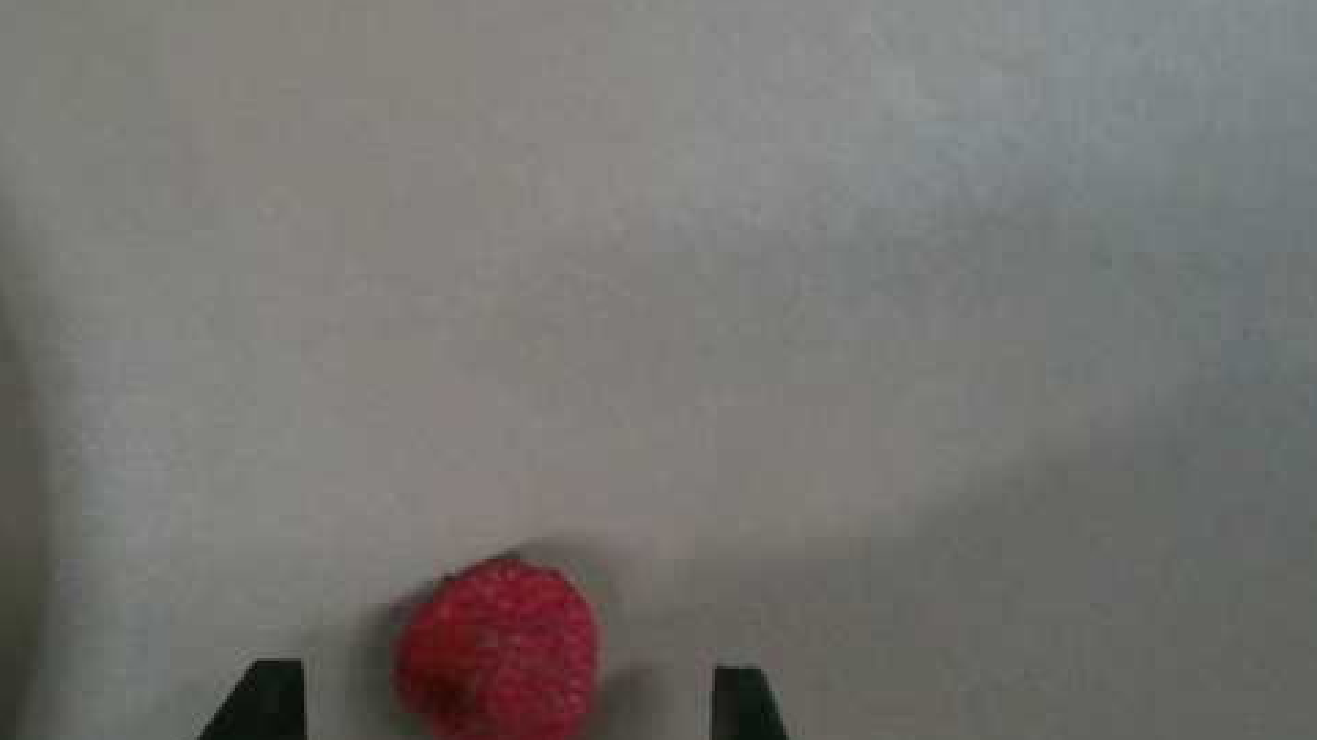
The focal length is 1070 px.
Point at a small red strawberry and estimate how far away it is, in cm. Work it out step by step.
Location: (499, 653)
Opposite edges: (433, 732), (576, 589)
Size in pixels = √((576 - 433)² + (732 - 589)²) = 202 px
Real size ≈ 3.1 cm
Depth = focal length · real size / size in pixels = 1070 · 3.1 / 202 = 16.4 cm
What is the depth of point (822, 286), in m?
0.185
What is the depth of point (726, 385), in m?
0.183
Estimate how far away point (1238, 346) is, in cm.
18.9
